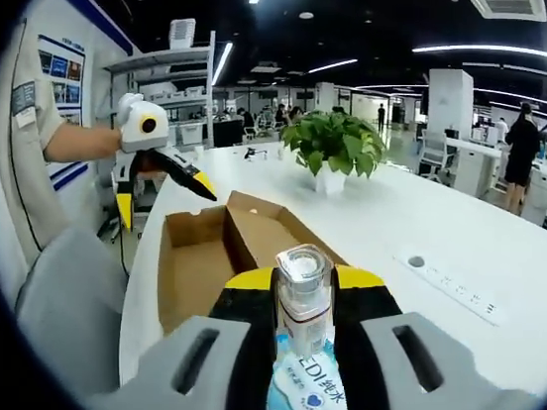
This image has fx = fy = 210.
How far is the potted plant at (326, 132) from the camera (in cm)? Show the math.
True size ≈ 23.1 cm
Edges: (312, 112), (352, 169)
Apparent size = √((352 − 312)² + (169 − 112)²) = 70 px
Depth = focal length × true size ÷ apparent size = 210 × 23.1 ÷ 70 = 69.3 cm
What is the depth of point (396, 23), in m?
2.451
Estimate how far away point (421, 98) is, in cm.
498.5
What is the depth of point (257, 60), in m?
5.066
